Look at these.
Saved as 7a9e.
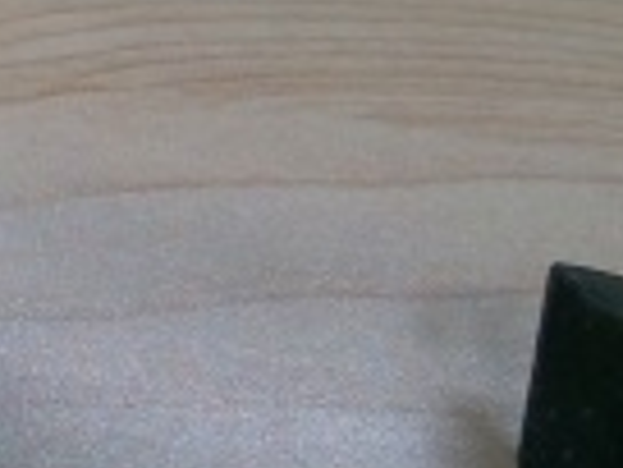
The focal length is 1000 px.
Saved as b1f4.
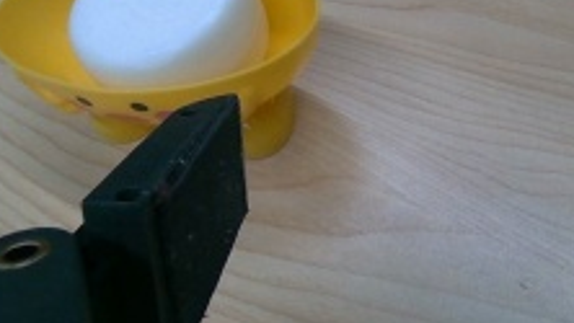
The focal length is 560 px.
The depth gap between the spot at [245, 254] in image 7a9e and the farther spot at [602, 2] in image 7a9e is 3.1 cm.
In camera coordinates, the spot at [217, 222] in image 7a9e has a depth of 12.1 cm.
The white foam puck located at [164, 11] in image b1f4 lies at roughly 19.1 cm from the camera.
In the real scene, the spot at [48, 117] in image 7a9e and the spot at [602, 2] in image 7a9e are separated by 7.9 cm, point to point.
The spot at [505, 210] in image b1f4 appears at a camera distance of 19.2 cm.
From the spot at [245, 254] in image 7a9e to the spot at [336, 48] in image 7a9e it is 3.5 cm.
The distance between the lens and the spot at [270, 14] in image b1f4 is 21.4 cm.
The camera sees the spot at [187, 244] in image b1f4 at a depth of 8.0 cm.
